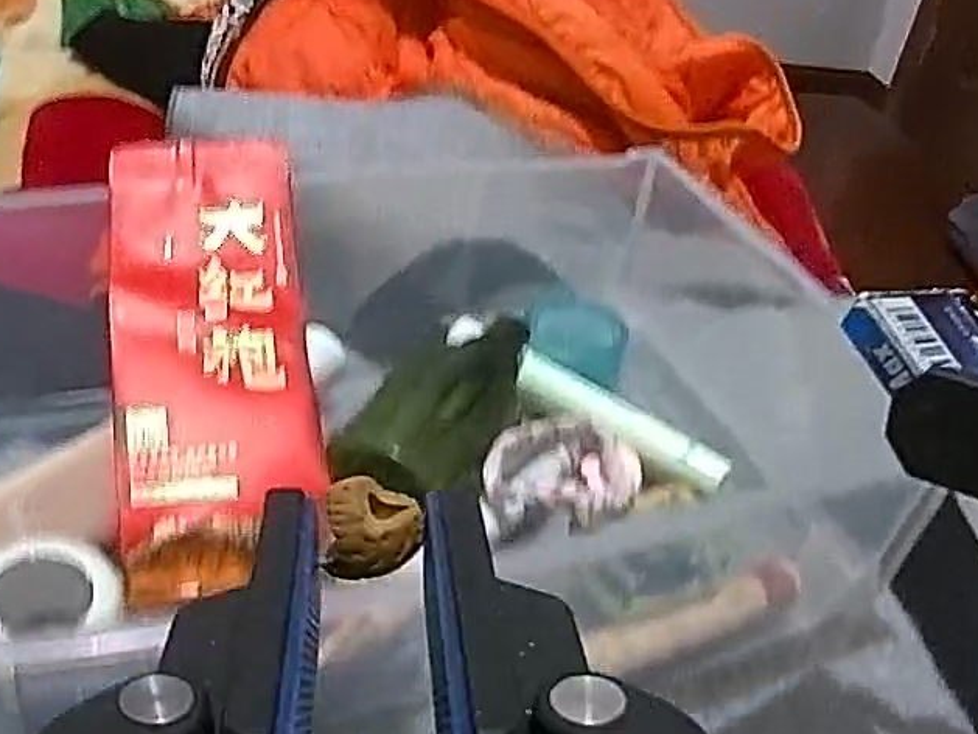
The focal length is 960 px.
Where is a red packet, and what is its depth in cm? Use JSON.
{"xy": [212, 342], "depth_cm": 25.7}
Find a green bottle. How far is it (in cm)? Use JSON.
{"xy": [431, 405], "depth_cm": 25.7}
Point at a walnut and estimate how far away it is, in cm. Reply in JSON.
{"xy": [372, 523], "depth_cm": 12.9}
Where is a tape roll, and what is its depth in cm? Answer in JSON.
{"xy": [44, 594], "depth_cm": 20.7}
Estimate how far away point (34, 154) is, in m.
0.54
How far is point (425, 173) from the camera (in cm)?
30.3
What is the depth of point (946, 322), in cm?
16.1
